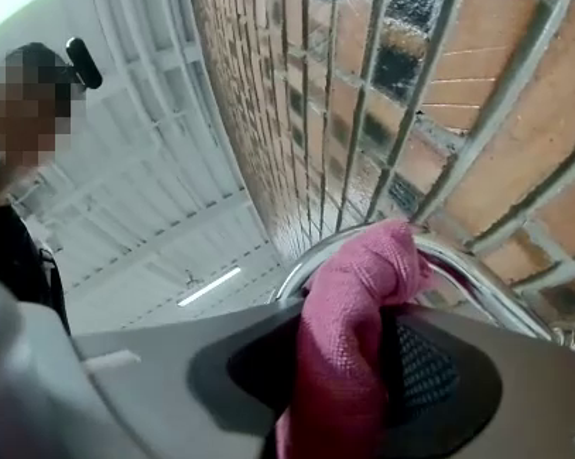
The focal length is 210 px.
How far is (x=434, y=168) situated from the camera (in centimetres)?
15.4

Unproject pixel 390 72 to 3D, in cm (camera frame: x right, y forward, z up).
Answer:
(8.3, 13.8, 13.5)

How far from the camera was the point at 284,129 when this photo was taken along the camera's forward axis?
17.06 inches

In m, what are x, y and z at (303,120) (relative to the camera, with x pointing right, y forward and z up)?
(0.020, 0.336, 0.184)

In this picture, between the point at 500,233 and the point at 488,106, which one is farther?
the point at 500,233

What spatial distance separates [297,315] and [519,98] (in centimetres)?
17.4

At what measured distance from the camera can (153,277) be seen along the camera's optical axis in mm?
3368

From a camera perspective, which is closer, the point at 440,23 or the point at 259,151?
the point at 440,23

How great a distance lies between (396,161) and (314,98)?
6.23 inches

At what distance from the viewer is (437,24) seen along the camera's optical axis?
79 millimetres

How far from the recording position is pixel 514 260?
118mm

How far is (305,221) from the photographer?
674 millimetres

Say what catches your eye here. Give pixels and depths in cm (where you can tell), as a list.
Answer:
- faucet (498, 297): 8.2 cm
- pink cloth (332, 403)

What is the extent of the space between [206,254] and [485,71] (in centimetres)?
386.5

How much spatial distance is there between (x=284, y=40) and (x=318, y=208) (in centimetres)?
35.0

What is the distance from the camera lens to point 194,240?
126.32 inches

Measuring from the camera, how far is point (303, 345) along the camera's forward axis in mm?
91

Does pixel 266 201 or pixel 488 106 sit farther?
pixel 266 201
